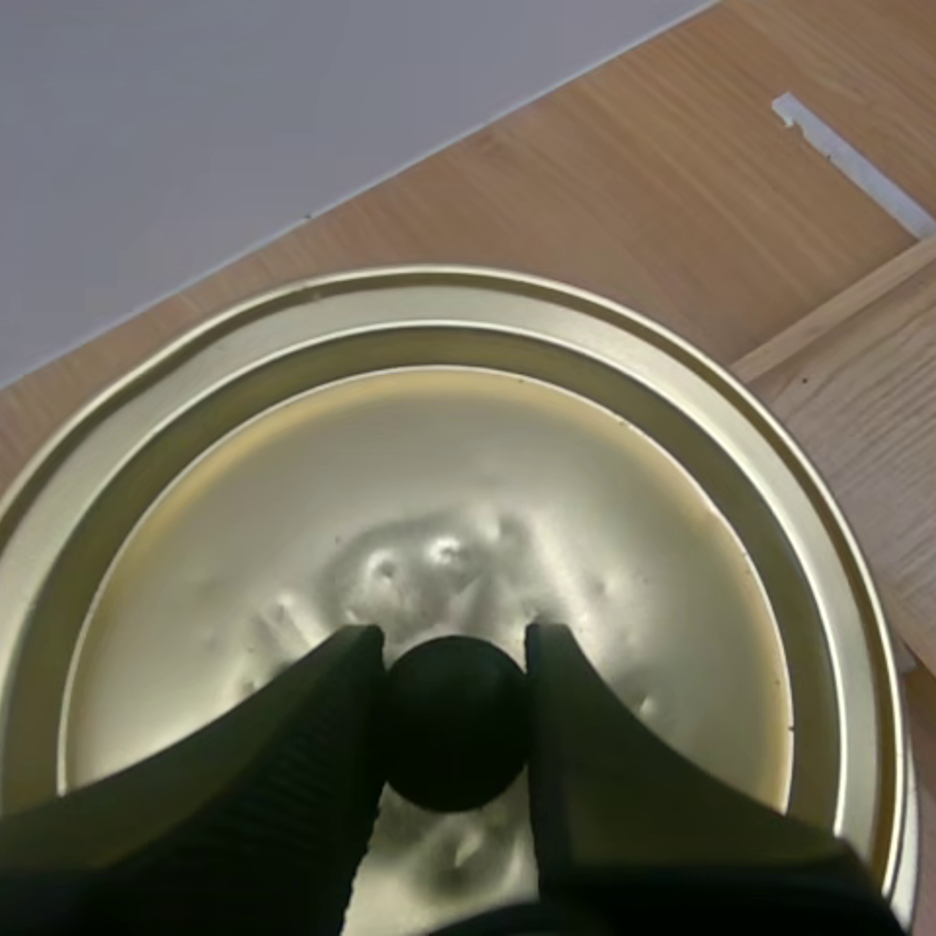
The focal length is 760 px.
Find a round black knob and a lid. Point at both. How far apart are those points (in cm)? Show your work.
Round black knob: pixel (455, 693), depth ~ 11.5 cm
Lid: pixel (426, 453), depth ~ 14.9 cm
Offset across the image ~ 3.8 cm
Depth offset = 14.9 - 11.5 = 3.4 cm
Distance = sqrt(offset across the image**2 + depth offset**2) = sqrt(3.8**2 + 3.4**2) = 5.1 cm
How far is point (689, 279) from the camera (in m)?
0.278
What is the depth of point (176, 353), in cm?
13.9
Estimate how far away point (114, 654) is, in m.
0.137
